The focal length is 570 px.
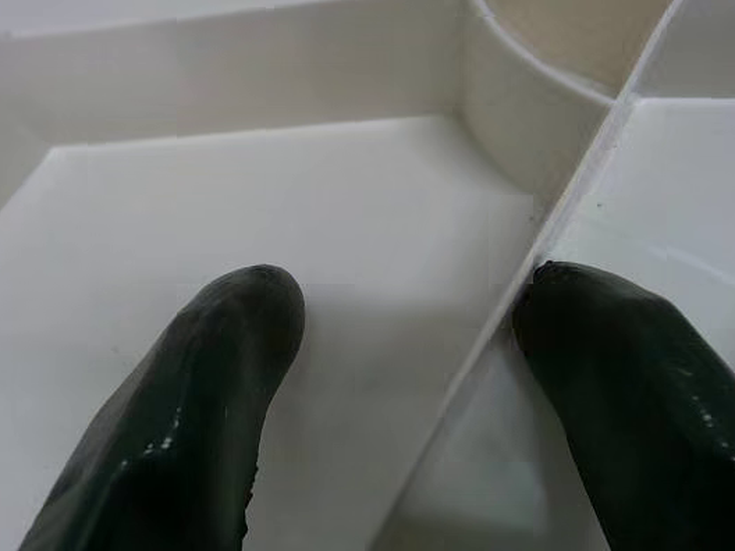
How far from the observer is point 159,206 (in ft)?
0.45

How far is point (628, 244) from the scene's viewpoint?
10.7 cm

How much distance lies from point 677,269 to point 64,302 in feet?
0.43

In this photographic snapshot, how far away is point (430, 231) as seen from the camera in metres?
0.12

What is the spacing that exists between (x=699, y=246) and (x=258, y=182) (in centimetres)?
9.4

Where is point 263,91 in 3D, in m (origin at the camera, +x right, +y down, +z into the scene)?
(-0.024, -0.043, 0.131)

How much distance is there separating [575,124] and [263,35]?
0.217 feet

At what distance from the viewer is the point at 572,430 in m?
0.08

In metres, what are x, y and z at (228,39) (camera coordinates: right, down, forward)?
(-0.030, -0.051, 0.120)

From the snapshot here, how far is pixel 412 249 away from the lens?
0.381ft

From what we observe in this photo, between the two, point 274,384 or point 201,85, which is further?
point 201,85

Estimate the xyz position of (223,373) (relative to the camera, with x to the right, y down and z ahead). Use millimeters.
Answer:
(-17, 12, 68)

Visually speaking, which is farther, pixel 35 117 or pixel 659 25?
pixel 35 117

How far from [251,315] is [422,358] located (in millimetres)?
36

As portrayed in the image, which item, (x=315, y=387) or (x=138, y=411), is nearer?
(x=138, y=411)

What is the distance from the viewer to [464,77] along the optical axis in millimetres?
117

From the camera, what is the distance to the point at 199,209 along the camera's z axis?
0.443 feet

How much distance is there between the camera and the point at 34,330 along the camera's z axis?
0.13m

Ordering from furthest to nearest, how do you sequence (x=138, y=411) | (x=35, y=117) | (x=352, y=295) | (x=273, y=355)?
(x=35, y=117)
(x=352, y=295)
(x=273, y=355)
(x=138, y=411)

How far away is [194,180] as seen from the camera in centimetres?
13.9

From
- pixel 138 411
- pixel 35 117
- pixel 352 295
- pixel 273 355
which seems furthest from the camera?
pixel 35 117

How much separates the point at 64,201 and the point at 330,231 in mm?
75

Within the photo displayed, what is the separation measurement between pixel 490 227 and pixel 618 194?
0.083ft
